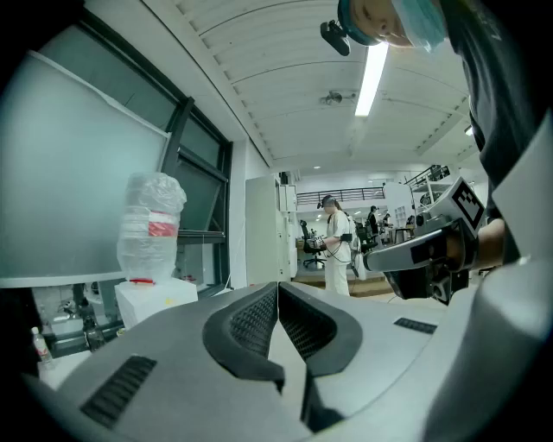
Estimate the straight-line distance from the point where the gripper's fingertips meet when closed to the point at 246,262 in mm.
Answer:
1705

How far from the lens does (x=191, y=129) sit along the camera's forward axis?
1333 mm

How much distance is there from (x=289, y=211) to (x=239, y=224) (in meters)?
0.762

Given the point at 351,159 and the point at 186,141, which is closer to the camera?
the point at 186,141

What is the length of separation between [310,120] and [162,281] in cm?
287.6

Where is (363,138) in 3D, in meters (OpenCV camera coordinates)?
(1.894, -1.774, 2.257)

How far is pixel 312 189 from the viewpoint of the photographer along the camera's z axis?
13.953ft

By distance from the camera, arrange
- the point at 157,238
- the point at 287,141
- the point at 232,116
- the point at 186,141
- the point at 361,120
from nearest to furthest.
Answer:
the point at 157,238
the point at 186,141
the point at 232,116
the point at 361,120
the point at 287,141

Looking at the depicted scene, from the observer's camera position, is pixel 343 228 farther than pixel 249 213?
No

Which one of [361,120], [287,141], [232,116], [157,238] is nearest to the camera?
[157,238]

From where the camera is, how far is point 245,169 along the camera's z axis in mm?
1899

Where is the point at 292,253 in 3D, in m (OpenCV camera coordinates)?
(0.335, 0.686, 2.614)

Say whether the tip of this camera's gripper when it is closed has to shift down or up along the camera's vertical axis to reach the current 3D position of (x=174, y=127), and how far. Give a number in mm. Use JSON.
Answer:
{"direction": "up", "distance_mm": 993}

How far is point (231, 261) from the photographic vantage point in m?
1.730

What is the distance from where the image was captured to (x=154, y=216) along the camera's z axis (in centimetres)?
41.7

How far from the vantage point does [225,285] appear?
167.6 centimetres

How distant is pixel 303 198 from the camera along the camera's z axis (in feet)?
13.974

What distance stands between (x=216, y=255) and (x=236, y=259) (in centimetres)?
34.2

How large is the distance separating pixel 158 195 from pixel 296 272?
3046 millimetres

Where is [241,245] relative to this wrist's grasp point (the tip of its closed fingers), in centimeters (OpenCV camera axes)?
(-47.6, 29.5, 160.7)

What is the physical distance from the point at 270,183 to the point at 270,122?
51.51 inches

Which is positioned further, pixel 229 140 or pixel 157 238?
pixel 229 140

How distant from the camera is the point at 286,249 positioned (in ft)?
6.800

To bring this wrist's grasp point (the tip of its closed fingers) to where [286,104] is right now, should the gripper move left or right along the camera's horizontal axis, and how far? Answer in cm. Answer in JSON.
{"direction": "right", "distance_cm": 15.7}

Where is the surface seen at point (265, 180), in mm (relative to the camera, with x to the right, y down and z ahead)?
(-146, -550, 1784)

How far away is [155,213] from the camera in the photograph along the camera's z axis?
420 millimetres

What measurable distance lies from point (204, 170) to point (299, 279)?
2.556 metres
